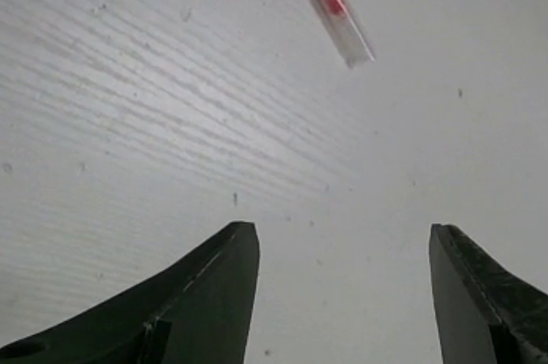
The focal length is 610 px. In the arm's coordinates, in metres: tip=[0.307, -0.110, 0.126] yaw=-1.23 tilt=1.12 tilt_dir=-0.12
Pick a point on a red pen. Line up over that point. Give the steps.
Red pen: at (341, 25)
Spot straight below the gripper: (146, 221)
Offset right in the picture ≈ 0.096 m
Offset up in the picture ≈ 0.095 m
Picture right, in the arm's axes = (cos(yaw), sin(yaw)) = (cos(-1.23), sin(-1.23)) = (0.334, -0.942)
Picture up, in the arm's axes = (-sin(yaw), cos(yaw)) = (0.942, 0.334)
Move = offset right × picture right + offset up × picture up = 0.096 × (0.334, -0.942) + 0.095 × (0.942, 0.334) = (0.122, -0.059) m
Target = tip + move = (0.307, -0.110) + (0.122, -0.059) = (0.429, -0.169) m
Distance to move = √(0.122² + (-0.059)²) = 0.136 m
Lined up before the move (within 0.02 m)? 0.136 ≥ 0.02, so no
